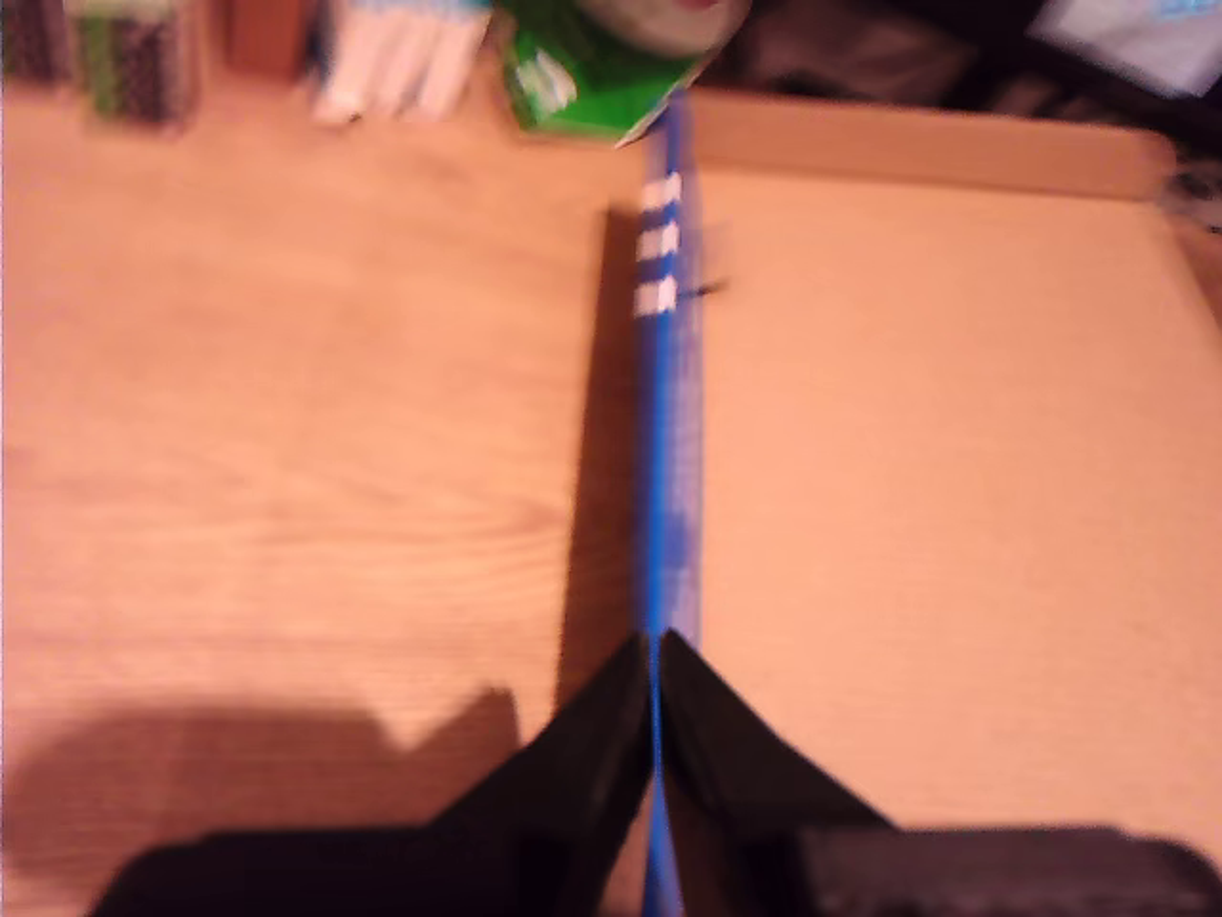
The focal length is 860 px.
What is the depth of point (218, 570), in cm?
24.5
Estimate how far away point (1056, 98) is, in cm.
39.2
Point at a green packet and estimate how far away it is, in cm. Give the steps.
Position in the image: (575, 81)
Endpoints: (505, 57), (682, 87)
Span in the image = √((682 - 505)² + (87 - 57)²) = 180 px
Real span ≈ 8.8 cm
Depth = focal length × real span / span in the image = 860 × 8.8 / 180 = 42.0 cm
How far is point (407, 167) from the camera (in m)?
0.376
